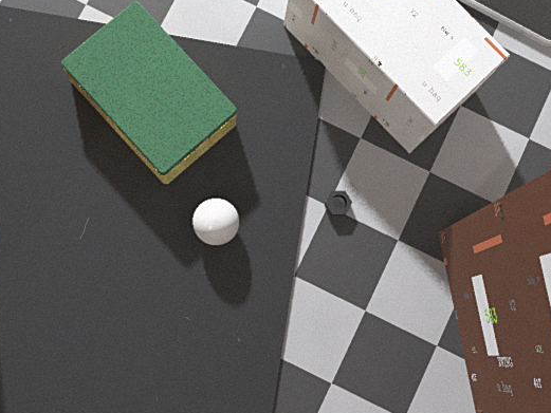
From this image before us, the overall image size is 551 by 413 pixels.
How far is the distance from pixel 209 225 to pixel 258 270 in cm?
5.1

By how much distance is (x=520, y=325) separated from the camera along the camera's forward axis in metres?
0.47

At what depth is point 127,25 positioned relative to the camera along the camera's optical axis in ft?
1.89

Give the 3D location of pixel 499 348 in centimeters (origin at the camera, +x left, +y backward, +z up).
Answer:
(-13.0, -51.2, -8.2)

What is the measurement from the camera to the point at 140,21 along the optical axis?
576mm

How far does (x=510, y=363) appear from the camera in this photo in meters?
0.50

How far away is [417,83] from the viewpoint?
540 millimetres

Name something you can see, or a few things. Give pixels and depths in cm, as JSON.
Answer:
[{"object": "ball", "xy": [216, 222], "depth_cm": 56.3}, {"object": "nut", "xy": [344, 198], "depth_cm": 59.8}, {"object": "box", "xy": [391, 39], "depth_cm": 54.4}, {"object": "sponge", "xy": [150, 92], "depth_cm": 56.8}]

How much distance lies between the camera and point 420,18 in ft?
1.80

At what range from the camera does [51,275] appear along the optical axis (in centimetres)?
58.0

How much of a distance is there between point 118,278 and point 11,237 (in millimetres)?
76

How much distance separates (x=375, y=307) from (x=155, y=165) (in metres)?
0.17

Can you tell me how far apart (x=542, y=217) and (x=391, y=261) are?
19.1 centimetres

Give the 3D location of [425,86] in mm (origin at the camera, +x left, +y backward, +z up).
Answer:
(-92, -540, 74)

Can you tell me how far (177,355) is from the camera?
1.892 feet
